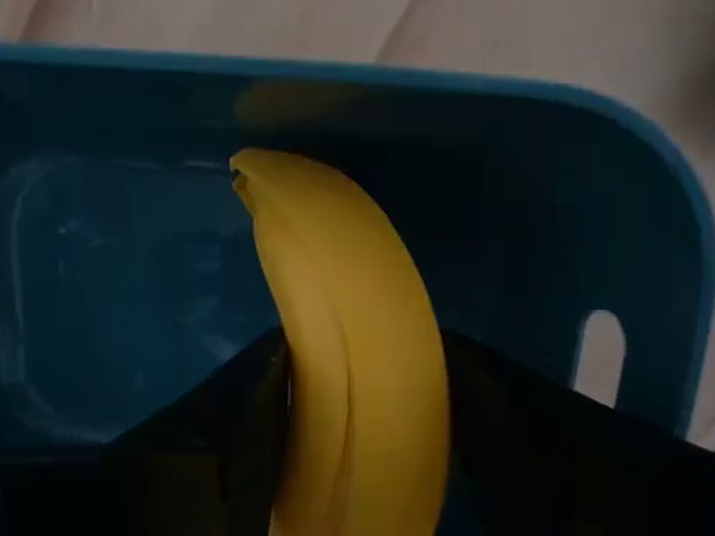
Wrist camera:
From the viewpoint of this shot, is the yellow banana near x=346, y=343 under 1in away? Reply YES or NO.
NO.
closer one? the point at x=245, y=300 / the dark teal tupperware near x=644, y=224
The dark teal tupperware near x=644, y=224.
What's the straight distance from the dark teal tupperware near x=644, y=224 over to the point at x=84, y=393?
Approximately 5.7in.
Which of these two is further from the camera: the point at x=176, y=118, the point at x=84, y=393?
The point at x=84, y=393.
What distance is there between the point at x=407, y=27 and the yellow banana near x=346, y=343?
Approximately 3.3in.
